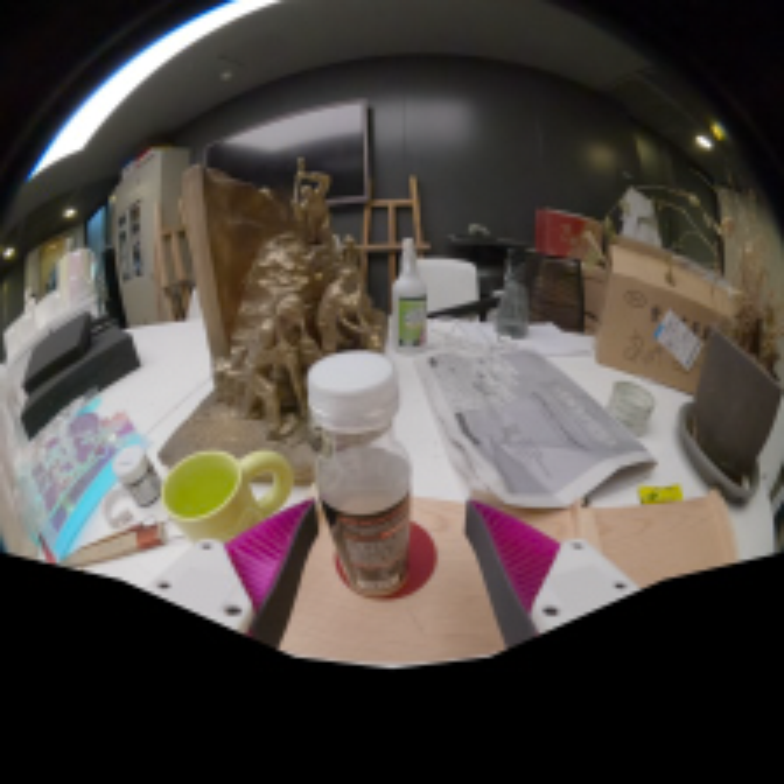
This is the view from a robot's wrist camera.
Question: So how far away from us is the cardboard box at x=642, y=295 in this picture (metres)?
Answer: Close to 0.452 m.

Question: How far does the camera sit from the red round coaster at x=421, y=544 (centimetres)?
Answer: I'd estimate 25.4 cm.

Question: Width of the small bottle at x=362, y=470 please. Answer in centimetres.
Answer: Probably around 4.6 cm.

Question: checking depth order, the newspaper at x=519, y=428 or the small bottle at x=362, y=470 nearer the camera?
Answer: The small bottle is the nearer one.

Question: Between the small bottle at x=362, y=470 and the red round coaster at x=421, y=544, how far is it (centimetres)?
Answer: The distance is about 16.6 cm.

